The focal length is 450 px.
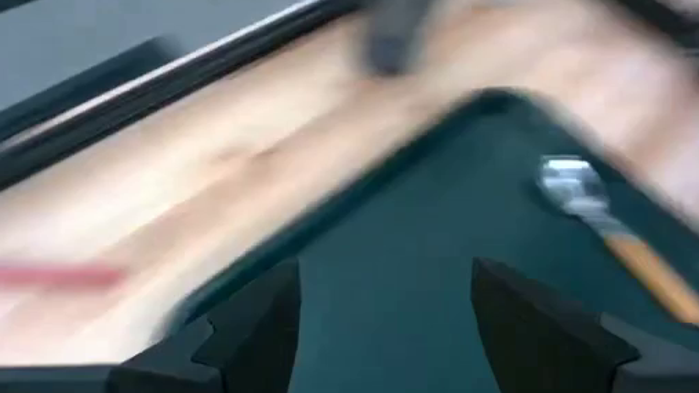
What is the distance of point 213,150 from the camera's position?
16.04 inches

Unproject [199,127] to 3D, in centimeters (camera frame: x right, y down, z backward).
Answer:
(-14.1, -6.4, -41.7)

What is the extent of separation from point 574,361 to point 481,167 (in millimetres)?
396

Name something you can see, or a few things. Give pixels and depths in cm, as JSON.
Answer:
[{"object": "red-handled fork", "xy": [43, 275], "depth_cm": 33.1}]

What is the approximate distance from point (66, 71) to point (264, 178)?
4.596 feet

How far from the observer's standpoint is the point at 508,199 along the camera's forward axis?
43.2 cm

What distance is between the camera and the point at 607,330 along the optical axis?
0.068m

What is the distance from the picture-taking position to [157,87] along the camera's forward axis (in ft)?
1.367

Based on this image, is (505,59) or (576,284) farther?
(505,59)

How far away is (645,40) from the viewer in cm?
59.9

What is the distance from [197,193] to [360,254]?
15.0 centimetres

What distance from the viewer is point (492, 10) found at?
57.7 centimetres

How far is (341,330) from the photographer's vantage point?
13.65 inches

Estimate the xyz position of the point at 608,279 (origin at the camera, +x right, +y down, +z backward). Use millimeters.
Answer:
(236, 76, -407)

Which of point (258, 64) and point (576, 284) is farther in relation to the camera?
point (258, 64)

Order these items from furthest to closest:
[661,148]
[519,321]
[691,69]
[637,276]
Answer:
[691,69], [661,148], [637,276], [519,321]

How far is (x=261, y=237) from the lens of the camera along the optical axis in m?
0.373

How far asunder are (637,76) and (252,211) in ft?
1.653
